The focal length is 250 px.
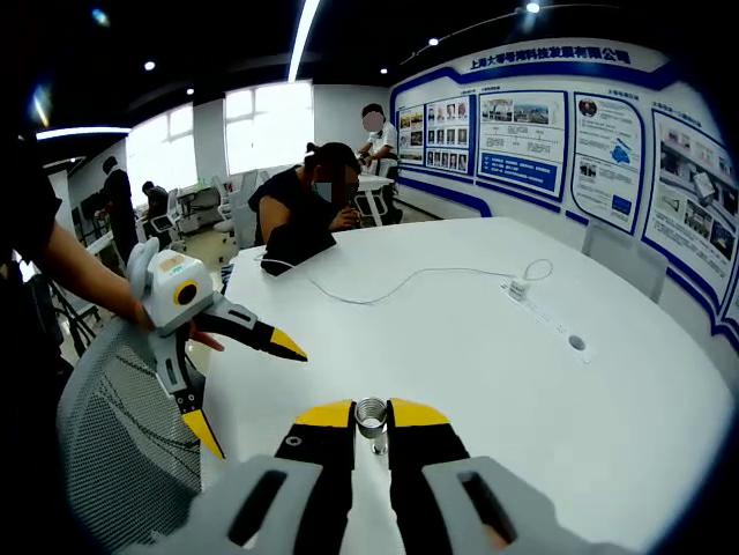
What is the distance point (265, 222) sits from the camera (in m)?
0.735

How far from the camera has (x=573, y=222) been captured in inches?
60.09

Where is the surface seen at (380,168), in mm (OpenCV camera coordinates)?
(74, -1310, 2478)

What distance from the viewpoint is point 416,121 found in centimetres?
327.6

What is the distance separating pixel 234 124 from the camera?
10.183 ft

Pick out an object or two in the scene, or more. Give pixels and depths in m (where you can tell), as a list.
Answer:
- loose spring [371, 417]
- table [462, 335]: 0.367 m

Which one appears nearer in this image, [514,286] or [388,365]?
[388,365]

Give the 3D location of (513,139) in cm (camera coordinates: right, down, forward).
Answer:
(141.0, -148.7, 183.4)

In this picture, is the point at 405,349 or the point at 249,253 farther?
the point at 249,253

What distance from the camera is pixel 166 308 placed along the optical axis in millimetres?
153

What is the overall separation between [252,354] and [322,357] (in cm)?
11.4

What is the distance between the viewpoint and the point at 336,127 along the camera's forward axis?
3.805 m

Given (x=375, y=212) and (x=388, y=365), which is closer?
(x=388, y=365)

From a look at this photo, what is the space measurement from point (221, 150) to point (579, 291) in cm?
495.0

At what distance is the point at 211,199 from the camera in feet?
11.580

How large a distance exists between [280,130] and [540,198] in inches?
164.03

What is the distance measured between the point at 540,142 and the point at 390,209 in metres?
1.783

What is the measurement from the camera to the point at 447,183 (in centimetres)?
310.8
